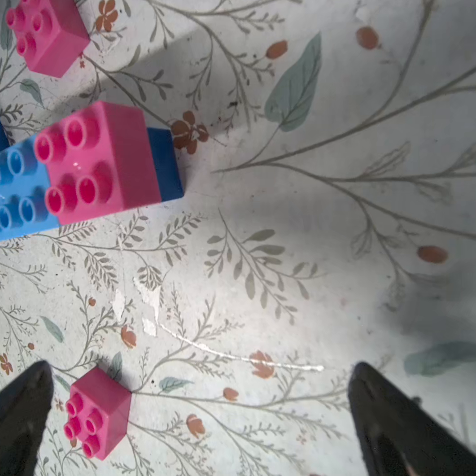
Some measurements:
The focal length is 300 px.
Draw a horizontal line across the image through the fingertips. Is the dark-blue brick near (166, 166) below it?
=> no
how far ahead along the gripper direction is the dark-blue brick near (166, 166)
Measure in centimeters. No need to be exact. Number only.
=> 7
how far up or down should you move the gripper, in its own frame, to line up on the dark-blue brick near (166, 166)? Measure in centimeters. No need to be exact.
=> 4 up
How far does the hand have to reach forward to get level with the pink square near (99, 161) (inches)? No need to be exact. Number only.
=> 1
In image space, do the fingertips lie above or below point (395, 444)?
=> above
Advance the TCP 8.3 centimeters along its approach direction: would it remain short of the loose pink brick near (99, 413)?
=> no
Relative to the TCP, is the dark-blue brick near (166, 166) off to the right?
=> no
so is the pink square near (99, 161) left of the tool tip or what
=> yes
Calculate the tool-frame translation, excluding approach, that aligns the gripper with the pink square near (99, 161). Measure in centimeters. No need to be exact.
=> 3 left, 6 up
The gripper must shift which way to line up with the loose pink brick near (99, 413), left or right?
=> left
